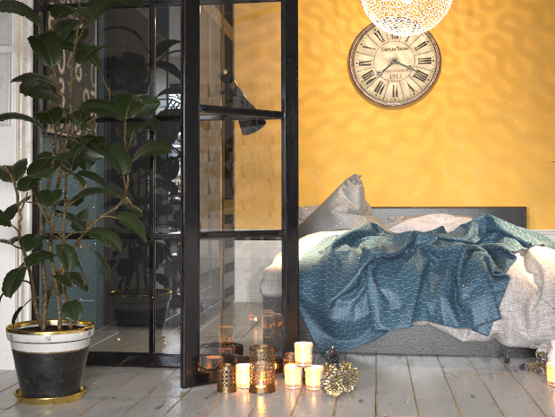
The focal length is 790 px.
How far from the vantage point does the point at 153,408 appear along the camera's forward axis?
3.10m

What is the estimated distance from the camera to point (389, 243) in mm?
4413

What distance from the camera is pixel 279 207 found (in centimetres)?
372

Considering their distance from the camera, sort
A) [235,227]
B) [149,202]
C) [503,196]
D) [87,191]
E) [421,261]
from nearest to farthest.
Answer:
1. [87,191]
2. [235,227]
3. [149,202]
4. [421,261]
5. [503,196]

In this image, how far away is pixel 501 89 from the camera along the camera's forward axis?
626 centimetres

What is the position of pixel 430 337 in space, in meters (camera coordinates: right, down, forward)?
(0.80, 0.68, 4.21)

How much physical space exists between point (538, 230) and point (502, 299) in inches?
92.7

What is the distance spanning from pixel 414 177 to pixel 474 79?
905 millimetres

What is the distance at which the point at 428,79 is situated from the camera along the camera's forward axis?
628 centimetres

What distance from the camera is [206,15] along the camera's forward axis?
11.3ft

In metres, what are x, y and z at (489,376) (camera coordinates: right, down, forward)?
(0.98, 0.77, 3.71)

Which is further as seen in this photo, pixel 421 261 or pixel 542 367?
pixel 421 261

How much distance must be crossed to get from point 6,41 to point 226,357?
185cm

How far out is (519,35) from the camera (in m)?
6.24

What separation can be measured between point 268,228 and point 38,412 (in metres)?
1.29

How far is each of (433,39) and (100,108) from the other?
3.62 meters

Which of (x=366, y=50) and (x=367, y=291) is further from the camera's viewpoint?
(x=366, y=50)

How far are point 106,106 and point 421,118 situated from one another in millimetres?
3500

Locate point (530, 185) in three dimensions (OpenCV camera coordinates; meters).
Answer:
(1.97, -0.18, 6.23)

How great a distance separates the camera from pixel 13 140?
380cm

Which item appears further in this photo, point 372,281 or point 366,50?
point 366,50

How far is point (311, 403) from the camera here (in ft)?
10.4

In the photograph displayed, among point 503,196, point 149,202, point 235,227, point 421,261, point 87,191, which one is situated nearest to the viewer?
point 87,191
